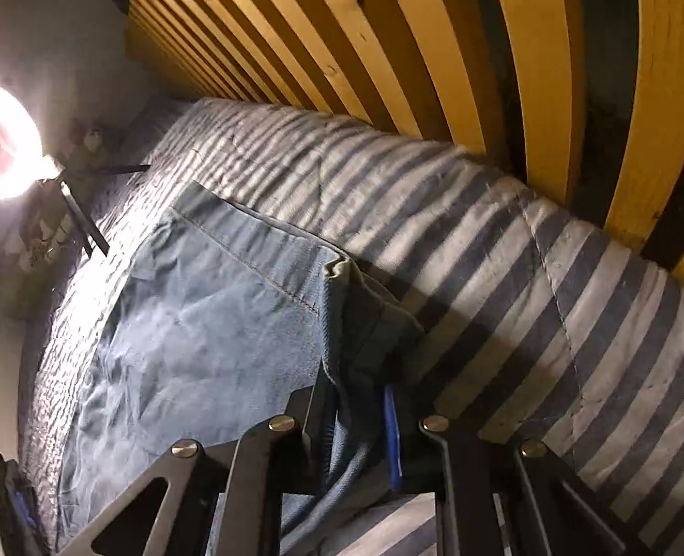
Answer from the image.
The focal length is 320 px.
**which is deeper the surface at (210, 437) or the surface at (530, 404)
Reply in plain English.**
Comparing the surface at (210, 437) with the surface at (530, 404), the object at greater depth is the surface at (210, 437).

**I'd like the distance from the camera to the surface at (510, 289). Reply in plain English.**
In this image, the depth of the surface at (510, 289) is roughly 117mm.

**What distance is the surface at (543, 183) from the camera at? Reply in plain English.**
The camera sees the surface at (543, 183) at a depth of 138mm.

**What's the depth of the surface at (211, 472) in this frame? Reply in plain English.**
Seen from the camera, the surface at (211, 472) lies at a depth of 67mm.

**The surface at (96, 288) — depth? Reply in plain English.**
The camera sees the surface at (96, 288) at a depth of 364mm.

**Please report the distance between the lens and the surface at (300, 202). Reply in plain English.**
The surface at (300, 202) lies at roughly 202mm from the camera.

